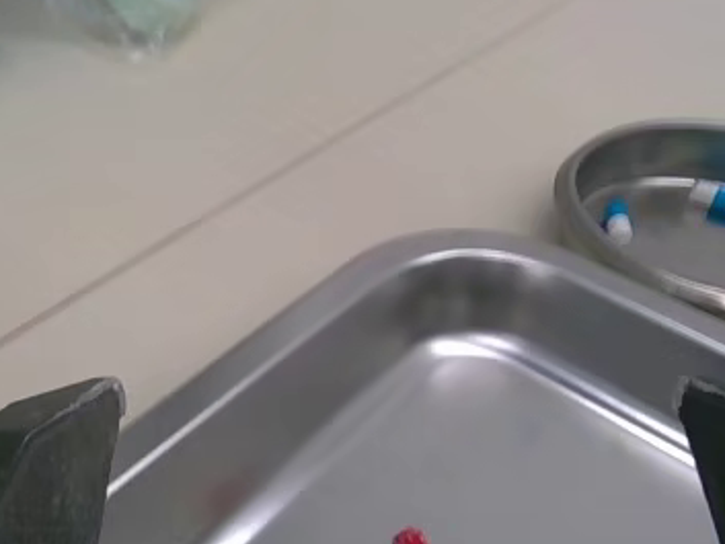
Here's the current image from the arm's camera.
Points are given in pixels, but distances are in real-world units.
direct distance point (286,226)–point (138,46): 15.3 centimetres
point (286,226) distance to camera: 27.9 centimetres
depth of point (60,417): 8.0 centimetres
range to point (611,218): 27.7 centimetres
